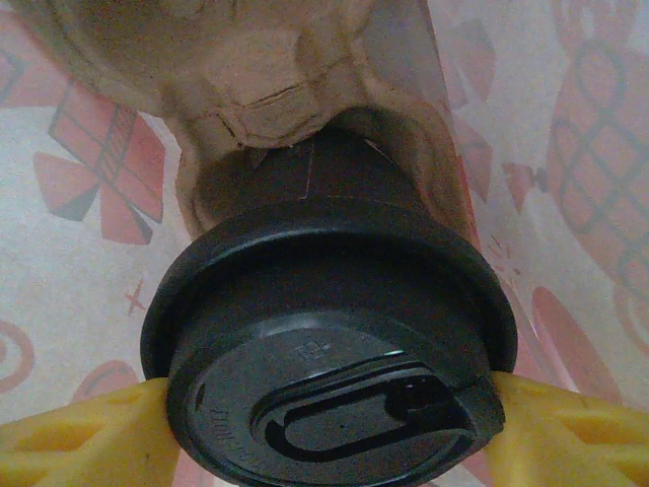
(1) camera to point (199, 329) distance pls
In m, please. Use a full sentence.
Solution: Point (199, 329) lies at roughly 0.076 m from the camera.
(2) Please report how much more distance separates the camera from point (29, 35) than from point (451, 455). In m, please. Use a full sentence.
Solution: The extra depth of point (29, 35) over point (451, 455) is 0.025 m.
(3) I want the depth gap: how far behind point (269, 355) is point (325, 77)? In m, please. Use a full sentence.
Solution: Point (325, 77) is farther from the camera than point (269, 355) by 0.050 m.
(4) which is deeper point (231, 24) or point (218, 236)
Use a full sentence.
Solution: Measured from the camera, the farther of point (231, 24) and point (218, 236) is point (231, 24).
